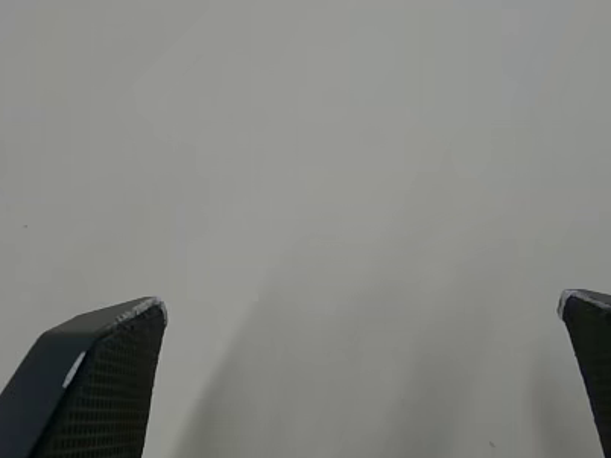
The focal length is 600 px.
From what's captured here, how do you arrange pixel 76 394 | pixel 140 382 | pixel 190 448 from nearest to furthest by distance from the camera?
pixel 76 394
pixel 140 382
pixel 190 448

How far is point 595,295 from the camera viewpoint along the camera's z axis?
0.313 feet

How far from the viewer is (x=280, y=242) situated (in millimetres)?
149

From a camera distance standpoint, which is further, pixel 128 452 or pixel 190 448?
pixel 190 448

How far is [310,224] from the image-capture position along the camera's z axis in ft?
0.500

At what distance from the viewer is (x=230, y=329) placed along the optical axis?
13.4 centimetres

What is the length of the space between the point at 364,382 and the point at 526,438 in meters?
0.034

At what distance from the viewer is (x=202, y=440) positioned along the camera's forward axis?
0.118 metres

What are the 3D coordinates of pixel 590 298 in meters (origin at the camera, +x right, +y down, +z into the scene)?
(0.044, 0.011, 0.092)

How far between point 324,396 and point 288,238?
0.140 ft

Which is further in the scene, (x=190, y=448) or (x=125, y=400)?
(x=190, y=448)

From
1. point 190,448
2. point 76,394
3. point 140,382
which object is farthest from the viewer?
point 190,448

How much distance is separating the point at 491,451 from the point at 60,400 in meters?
0.087

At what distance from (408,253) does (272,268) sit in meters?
0.033

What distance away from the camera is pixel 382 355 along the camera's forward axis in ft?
0.426

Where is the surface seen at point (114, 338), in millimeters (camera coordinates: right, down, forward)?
(-25, 14, 76)

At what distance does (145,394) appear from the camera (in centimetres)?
9.4

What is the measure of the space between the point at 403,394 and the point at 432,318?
20mm

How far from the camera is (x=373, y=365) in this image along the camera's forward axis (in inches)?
5.06

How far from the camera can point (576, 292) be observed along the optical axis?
0.098 m

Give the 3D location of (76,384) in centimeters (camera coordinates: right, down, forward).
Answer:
(-2.5, 1.7, 6.4)

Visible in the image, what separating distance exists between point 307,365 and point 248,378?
0.51 inches
